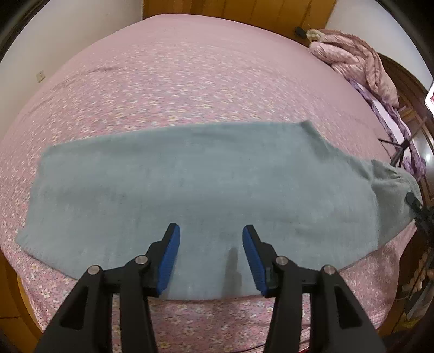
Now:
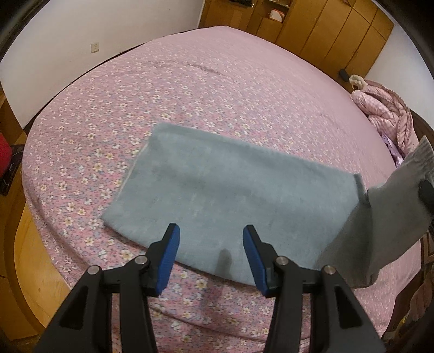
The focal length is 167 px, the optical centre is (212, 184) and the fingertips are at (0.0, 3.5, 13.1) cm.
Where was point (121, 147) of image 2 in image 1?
[26, 180]
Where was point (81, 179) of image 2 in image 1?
[11, 215]
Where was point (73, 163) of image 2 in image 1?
[6, 203]
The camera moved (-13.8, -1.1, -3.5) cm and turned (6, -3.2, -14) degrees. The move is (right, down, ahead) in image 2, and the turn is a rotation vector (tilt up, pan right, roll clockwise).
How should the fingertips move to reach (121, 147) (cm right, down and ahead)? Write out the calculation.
Match in image 1: (26, 180)
Lens distortion: too large to triangulate
Depth by eye ≈ 16.8 cm
Right of the camera ≈ -10.4 cm
Down from the camera ≈ -4.2 cm
From the fingertips = (right, down, depth) − fingertips = (-10.4, -4.2, 16.8) − (0.0, 3.5, 13.1) = (-10.4, -7.7, 3.7) cm
Between the fingers? no
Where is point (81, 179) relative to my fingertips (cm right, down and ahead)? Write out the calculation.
Match in image 1: (11, 215)
Lens distortion: too large to triangulate
Depth by eye ≈ 13.9 cm
Right of the camera ≈ -14.1 cm
Down from the camera ≈ -0.5 cm
From the fingertips = (right, down, depth) − fingertips = (-14.1, -0.5, 13.9) − (0.0, 3.5, 13.1) = (-14.1, -4.0, 0.8) cm
Between the fingers? no
